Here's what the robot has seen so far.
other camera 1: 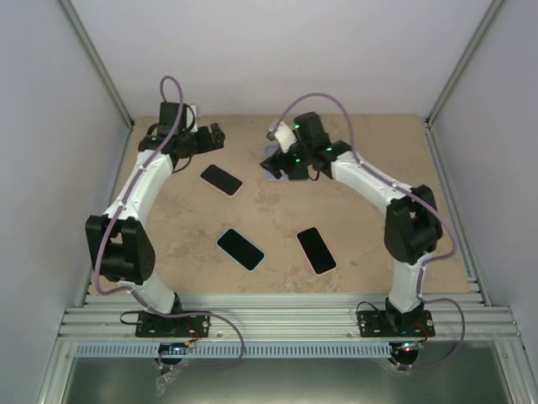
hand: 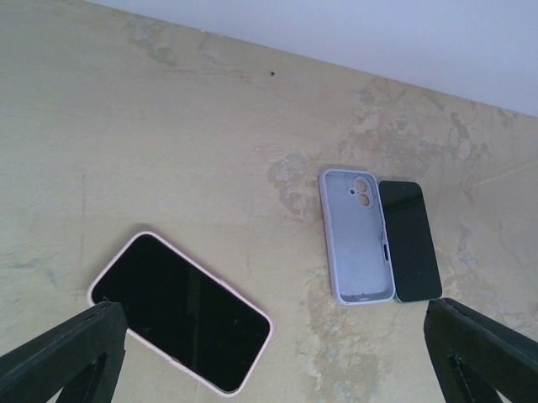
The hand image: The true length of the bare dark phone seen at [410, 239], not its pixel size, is 14.4 cm.
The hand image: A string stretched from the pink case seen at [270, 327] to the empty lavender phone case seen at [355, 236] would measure 14.2 cm.
